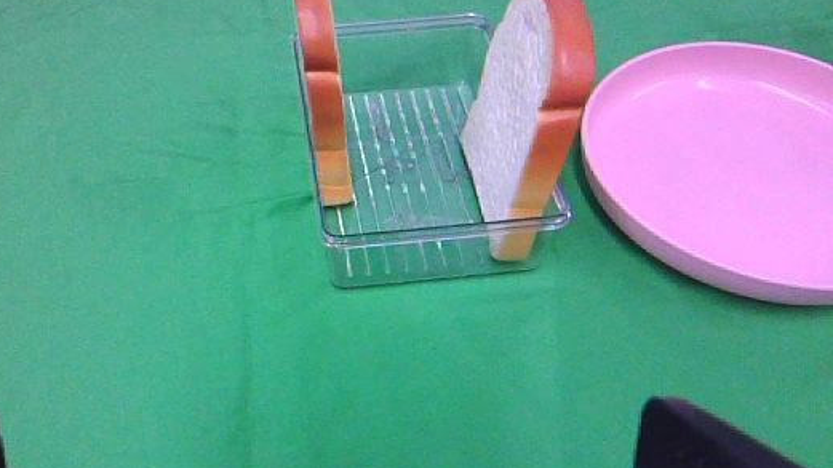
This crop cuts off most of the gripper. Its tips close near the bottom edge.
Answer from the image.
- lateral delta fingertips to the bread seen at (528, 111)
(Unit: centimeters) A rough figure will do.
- 11 centimeters right.
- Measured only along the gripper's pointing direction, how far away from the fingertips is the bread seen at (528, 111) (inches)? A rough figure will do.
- About 11 inches.
